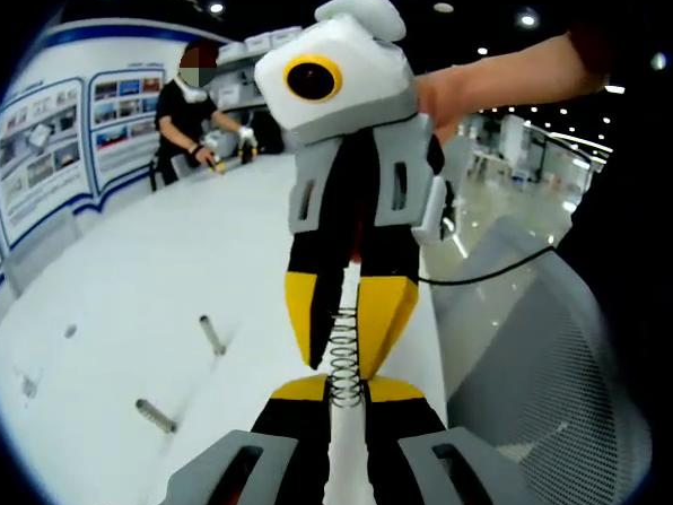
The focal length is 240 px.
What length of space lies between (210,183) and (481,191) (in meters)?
4.132

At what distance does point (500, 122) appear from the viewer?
12.995 ft

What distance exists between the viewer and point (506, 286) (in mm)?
233

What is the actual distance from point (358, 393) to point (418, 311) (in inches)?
9.41

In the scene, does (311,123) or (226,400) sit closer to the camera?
(311,123)

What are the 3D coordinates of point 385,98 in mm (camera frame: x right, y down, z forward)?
(23, -73, 95)

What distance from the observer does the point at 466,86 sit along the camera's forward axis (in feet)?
0.465

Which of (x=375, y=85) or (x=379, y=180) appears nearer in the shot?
(x=375, y=85)

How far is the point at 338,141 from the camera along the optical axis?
12.9 centimetres

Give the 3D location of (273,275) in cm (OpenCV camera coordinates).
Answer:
(-10.3, 3.7, 38.4)

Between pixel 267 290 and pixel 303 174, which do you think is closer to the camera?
pixel 303 174

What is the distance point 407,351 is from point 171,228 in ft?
2.115

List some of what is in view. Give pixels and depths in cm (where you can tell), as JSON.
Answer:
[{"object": "bare pin", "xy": [210, 336], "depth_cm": 22.7}, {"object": "spring", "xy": [342, 353]}]

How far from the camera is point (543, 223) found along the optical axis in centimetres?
263.3

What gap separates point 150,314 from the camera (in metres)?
0.283

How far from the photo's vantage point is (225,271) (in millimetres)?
388

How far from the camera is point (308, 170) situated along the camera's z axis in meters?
0.135

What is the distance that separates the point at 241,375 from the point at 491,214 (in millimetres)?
3423
